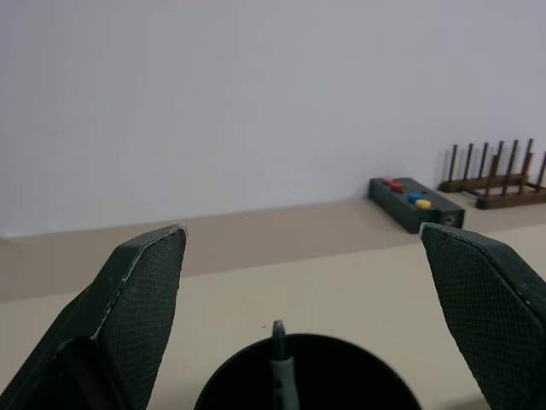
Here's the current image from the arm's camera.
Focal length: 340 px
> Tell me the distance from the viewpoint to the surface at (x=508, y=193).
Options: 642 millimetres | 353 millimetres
642 millimetres
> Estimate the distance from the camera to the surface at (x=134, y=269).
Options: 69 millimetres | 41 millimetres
69 millimetres
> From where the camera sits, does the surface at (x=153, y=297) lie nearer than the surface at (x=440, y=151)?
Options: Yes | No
Yes
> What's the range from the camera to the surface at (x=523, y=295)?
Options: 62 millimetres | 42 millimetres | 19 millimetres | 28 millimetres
62 millimetres
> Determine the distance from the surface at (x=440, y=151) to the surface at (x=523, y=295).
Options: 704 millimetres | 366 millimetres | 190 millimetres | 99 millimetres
704 millimetres
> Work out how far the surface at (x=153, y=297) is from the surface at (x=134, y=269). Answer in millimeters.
11 millimetres.
